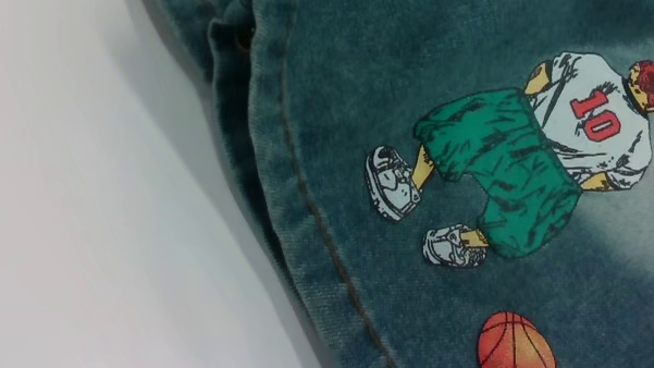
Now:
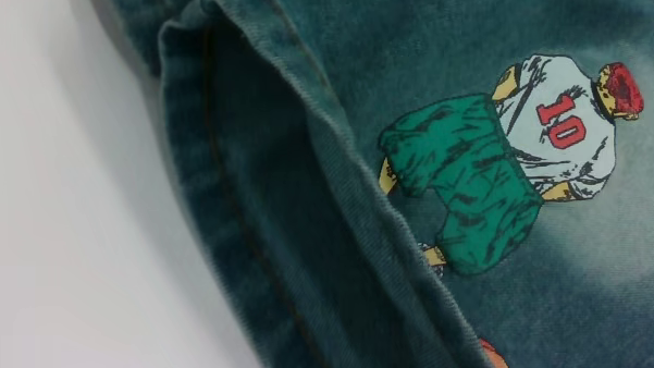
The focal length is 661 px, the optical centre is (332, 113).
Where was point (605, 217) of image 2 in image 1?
[645, 206]
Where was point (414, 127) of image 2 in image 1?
[447, 118]
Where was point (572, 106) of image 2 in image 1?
[606, 101]
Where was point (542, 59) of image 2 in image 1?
[572, 56]
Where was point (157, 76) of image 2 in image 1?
[210, 77]
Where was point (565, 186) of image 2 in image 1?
[602, 177]
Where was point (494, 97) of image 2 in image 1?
[527, 91]
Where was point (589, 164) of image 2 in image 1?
[625, 157]
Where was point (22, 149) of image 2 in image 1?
[94, 142]
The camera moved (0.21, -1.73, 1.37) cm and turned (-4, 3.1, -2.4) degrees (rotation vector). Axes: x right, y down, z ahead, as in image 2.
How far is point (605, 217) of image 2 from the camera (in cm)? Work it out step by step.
Match in image 1: (645, 206)
Lens distortion: small
Corrected for the turn = (645, 206) rotated by (4, -3.1, 2.4) degrees = (597, 170)
Disparity in y = 170 − 217 = -47 px
Pixels from centre = 170 − 113 = 57 px
Depth = (focal length × move down − pixels from centre × move ahead) / disparity = (661 × (-1.73) − 57 × 1.37) / (-47) = (-1143.53 − 78.09) / (-47) = -1221.62 / (-47) = 26.0 cm
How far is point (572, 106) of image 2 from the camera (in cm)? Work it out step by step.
Match in image 1: (606, 101)
Lens distortion: small
Corrected for the turn = (606, 101) rotated by (4, -3.1, 2.4) degrees = (567, 66)
Disparity in y = 66 − 106 = -40 px
Pixels from centre = 66 − 113 = -47 px
Depth = (focal length × move down − pixels from centre × move ahead) / disparity = (661 × (-1.73) − (-47) × 1.37) / (-40) = (-1143.53 − (-64.39)) / (-40) = -1079.14 / (-40) = 27.0 cm
